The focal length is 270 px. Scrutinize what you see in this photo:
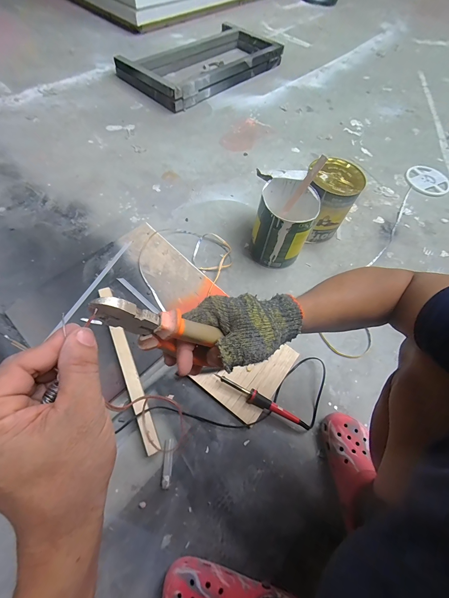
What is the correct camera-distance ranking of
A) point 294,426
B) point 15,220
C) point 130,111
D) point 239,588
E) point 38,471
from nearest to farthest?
point 38,471, point 239,588, point 294,426, point 15,220, point 130,111

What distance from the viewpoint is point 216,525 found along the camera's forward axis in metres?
0.52

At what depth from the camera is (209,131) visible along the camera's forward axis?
117.4 centimetres

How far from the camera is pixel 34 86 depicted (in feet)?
4.09

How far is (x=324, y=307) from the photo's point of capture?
323 millimetres

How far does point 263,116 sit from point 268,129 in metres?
0.11

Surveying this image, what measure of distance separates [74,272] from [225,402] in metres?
0.56

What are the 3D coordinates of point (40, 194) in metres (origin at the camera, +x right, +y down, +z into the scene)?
(-0.649, -0.370, 0.937)

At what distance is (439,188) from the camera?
3.782 feet

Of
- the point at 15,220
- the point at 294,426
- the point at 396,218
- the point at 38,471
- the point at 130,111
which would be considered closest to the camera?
the point at 38,471

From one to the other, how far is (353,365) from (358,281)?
1.424 ft

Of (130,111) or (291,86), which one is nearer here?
(130,111)

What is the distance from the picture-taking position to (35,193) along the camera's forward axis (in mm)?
937

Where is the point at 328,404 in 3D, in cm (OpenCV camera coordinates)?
(25.5, 25.8, 64.7)

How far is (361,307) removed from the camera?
337mm

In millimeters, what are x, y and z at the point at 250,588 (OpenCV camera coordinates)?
(44, 485, 444)

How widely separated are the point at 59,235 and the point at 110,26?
170.3cm

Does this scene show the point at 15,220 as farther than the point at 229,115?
No

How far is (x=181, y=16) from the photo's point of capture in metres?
1.81

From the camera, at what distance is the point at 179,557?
0.49m

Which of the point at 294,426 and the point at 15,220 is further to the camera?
the point at 15,220

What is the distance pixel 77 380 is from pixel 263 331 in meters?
0.16

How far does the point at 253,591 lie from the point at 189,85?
164.0 cm
